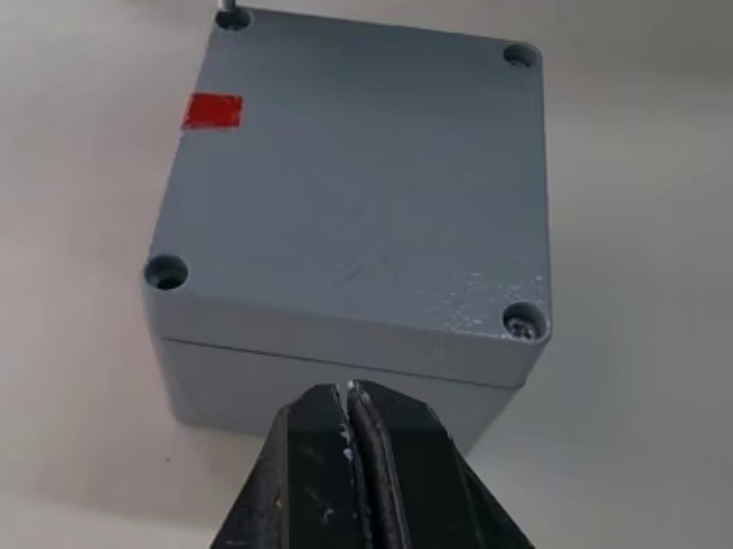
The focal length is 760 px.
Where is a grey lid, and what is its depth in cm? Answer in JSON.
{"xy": [359, 224], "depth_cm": 13.3}
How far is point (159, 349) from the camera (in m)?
0.143
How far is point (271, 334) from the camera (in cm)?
13.1
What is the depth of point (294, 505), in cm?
6.8
